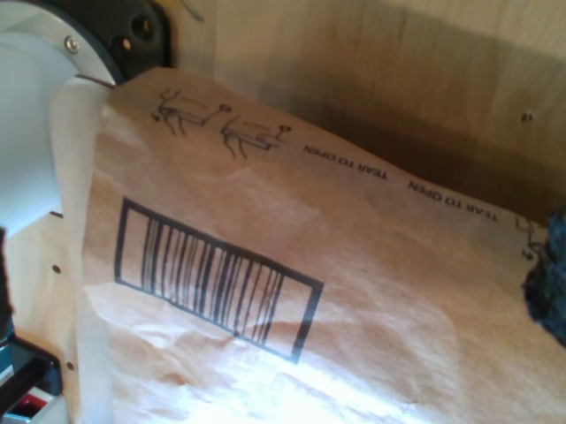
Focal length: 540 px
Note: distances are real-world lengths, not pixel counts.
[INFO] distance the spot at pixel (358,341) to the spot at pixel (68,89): 13.8 centimetres.
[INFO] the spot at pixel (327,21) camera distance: 23.4 centimetres.
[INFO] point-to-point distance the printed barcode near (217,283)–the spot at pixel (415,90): 12.1 centimetres.
